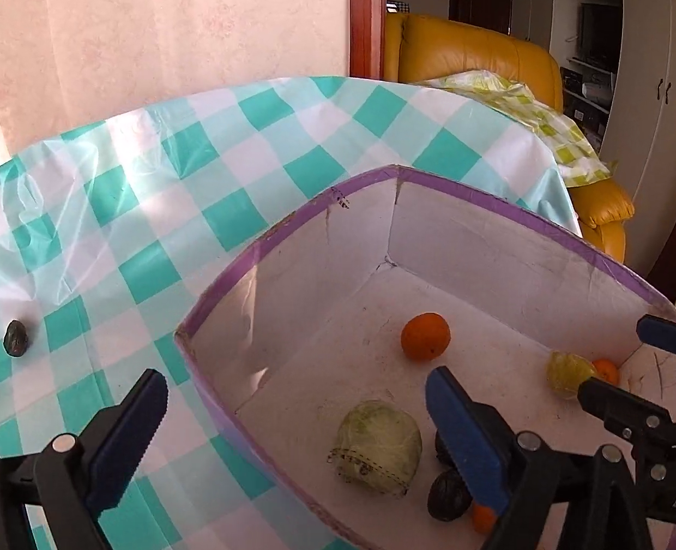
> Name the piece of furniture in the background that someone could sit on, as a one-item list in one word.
Armchair
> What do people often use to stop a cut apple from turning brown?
Lemon juice
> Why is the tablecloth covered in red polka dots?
It isn't; it has teal and white checks
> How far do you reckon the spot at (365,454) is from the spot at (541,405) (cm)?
18
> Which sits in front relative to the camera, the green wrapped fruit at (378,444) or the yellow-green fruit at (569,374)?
green wrapped fruit
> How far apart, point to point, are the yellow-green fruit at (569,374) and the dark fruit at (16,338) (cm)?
52
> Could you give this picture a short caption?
Robot gripper over a box of produce
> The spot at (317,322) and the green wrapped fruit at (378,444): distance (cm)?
13
